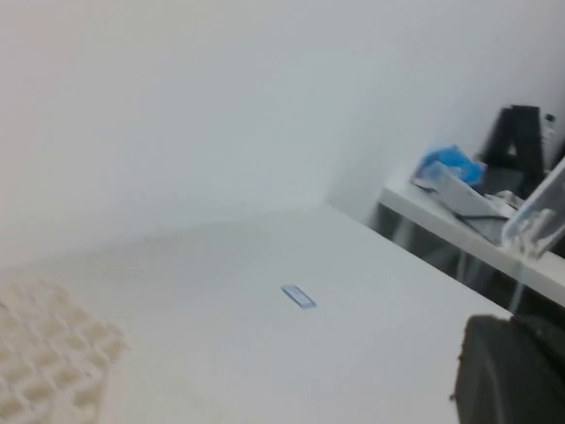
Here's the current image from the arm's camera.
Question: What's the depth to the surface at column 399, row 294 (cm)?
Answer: The camera is 65.3 cm from the surface at column 399, row 294.

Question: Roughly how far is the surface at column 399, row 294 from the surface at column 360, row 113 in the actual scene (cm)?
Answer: Best guess: 26.6 cm.

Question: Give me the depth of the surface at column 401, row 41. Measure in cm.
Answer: Roughly 78.4 cm from the viewpoint.

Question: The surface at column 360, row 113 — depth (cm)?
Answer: It's roughly 79.5 cm from the lens.

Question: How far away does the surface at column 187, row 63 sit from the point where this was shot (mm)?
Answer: About 528 mm from the camera.

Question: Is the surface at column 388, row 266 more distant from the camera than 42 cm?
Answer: Yes

